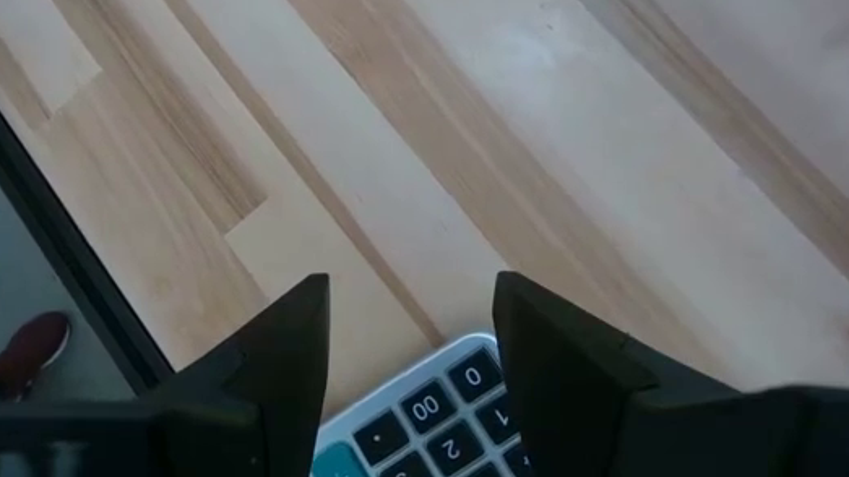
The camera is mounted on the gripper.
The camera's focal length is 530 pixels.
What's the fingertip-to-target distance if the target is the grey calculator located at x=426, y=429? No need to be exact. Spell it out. Eleven centimetres
